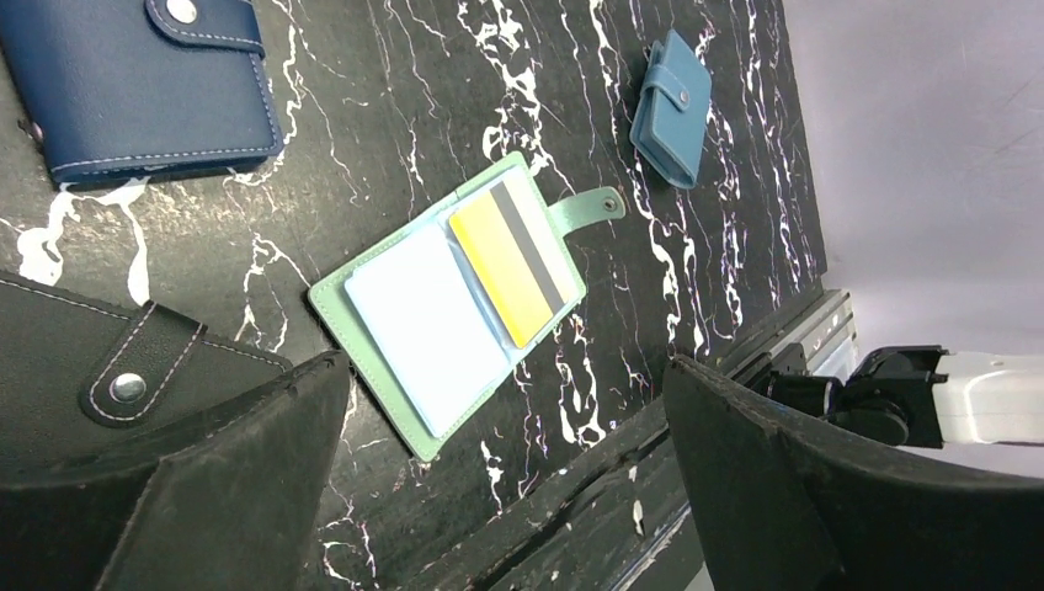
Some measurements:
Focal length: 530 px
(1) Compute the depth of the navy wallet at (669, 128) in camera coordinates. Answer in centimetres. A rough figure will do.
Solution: 40 centimetres.
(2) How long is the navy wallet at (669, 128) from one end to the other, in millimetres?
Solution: 108 millimetres.
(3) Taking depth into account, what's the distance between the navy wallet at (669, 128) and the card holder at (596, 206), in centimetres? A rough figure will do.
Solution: 12 centimetres.
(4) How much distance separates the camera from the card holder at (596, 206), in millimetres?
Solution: 333 millimetres.
